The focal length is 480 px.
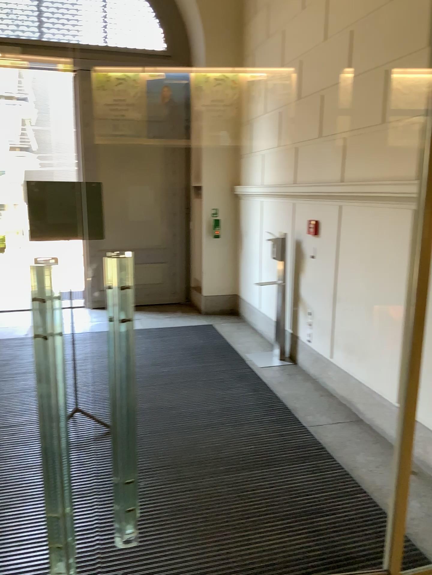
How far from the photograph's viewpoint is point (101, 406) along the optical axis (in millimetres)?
3871

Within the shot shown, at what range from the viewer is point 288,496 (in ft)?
9.18

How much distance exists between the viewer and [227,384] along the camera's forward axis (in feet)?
14.5

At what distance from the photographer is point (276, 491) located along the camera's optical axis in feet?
9.32

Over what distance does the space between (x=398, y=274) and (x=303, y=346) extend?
63.1 inches

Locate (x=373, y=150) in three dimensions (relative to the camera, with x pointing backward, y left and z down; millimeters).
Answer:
(-3355, -1111, -918)

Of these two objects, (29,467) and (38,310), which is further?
(29,467)

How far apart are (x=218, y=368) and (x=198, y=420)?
1.11 meters

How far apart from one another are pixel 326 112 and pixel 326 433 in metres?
2.57

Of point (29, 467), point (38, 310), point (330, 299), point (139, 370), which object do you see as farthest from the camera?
point (139, 370)

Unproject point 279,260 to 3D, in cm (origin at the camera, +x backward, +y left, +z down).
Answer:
(-492, -66, -21)

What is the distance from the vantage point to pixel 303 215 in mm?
4465

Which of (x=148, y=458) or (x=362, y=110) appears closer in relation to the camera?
(x=148, y=458)

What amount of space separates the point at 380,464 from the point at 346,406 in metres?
0.79

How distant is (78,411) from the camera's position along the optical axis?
378cm

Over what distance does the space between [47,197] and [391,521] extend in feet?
9.00

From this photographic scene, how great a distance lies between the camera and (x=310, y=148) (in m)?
4.25

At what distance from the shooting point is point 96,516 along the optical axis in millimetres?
2613

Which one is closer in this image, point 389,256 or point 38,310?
point 38,310

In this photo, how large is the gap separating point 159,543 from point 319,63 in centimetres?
378

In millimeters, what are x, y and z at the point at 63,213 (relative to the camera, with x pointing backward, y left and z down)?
(-3266, 1038, -464)

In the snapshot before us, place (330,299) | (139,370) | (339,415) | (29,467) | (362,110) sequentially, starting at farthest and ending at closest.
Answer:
1. (139,370)
2. (330,299)
3. (339,415)
4. (362,110)
5. (29,467)

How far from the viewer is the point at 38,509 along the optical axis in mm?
2693
